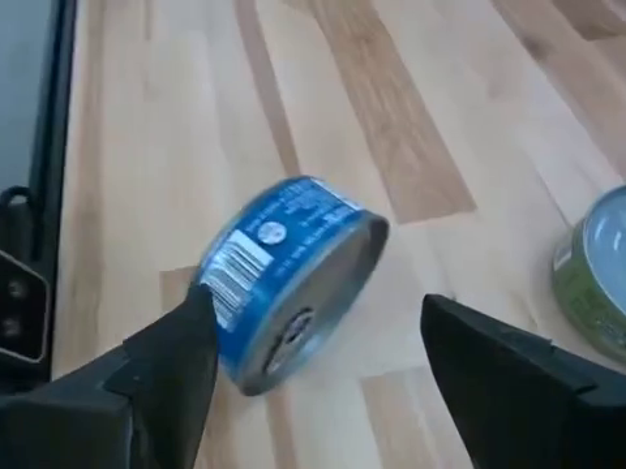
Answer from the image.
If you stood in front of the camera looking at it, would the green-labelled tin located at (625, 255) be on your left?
Yes.
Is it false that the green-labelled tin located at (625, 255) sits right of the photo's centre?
No.
